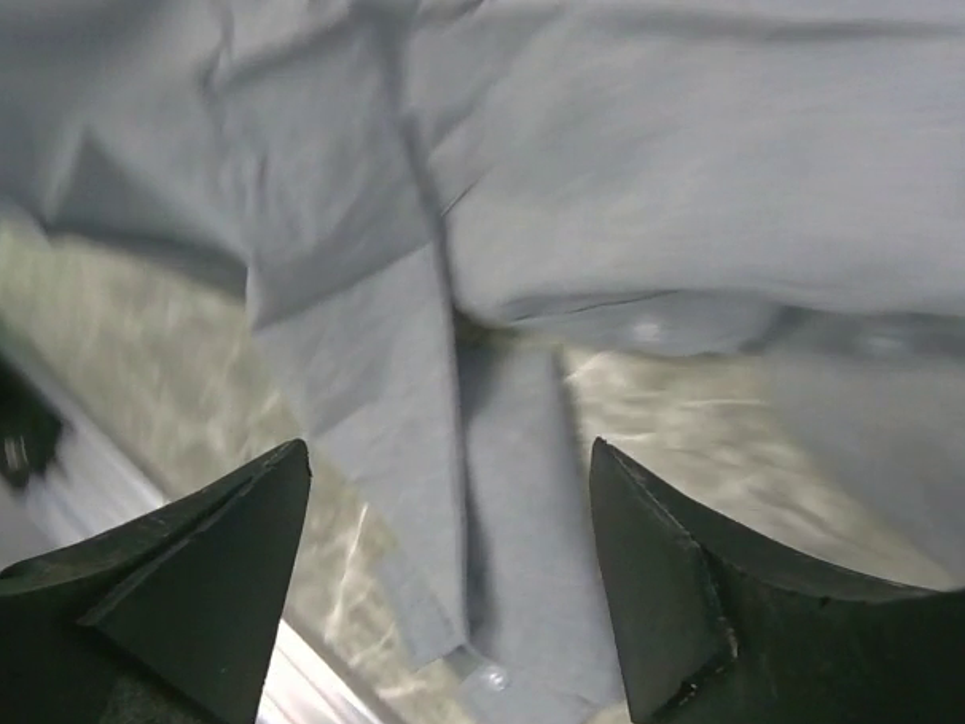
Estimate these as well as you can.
[request] Moving forward 14 cm along where it's aimed, does the hand stay short of the grey-green shirt at <631, 175>? Reply YES or NO.
[reply] NO
[request] distance left right from fingers to the grey-green shirt at <631, 175> in cm?
[reply] right: 6 cm
